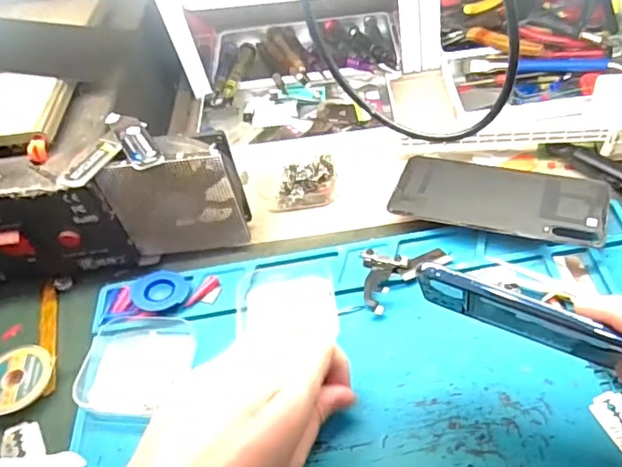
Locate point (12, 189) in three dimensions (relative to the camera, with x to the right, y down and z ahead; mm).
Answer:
(-174, -25, 361)

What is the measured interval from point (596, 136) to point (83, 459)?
410mm

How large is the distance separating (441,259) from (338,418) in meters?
0.132

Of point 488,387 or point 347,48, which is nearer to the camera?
point 488,387

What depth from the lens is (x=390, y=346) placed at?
1.094 feet

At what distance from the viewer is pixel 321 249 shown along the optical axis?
401 mm

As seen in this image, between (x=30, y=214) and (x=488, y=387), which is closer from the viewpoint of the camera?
(x=488, y=387)

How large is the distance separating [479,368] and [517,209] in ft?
0.404

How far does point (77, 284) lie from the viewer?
42.1cm

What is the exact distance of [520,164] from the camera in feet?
1.406

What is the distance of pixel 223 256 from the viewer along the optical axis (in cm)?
41.0

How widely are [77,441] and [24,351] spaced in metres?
0.076

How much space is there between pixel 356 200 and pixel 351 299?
101 mm

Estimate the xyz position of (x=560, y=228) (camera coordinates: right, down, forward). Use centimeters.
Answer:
(17.2, -0.4, 34.7)

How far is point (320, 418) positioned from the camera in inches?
11.16

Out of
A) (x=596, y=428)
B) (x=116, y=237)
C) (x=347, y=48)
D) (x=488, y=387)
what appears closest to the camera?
(x=596, y=428)

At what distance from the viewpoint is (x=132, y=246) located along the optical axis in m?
0.404

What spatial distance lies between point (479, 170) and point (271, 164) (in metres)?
0.175

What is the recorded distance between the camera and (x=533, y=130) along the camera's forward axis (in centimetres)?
40.6

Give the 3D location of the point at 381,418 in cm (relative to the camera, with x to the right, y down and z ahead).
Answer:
(4.2, 10.7, 30.3)

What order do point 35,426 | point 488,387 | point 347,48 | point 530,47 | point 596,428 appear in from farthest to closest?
point 347,48 → point 530,47 → point 35,426 → point 488,387 → point 596,428

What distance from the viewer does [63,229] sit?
0.381 m

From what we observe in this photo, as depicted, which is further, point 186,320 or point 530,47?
point 530,47
